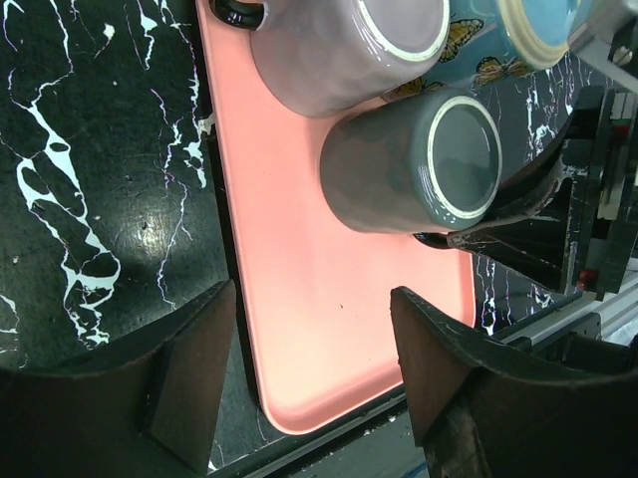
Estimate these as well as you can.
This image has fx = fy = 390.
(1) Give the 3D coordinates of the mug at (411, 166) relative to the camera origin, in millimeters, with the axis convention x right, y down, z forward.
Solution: (49, -41, 211)
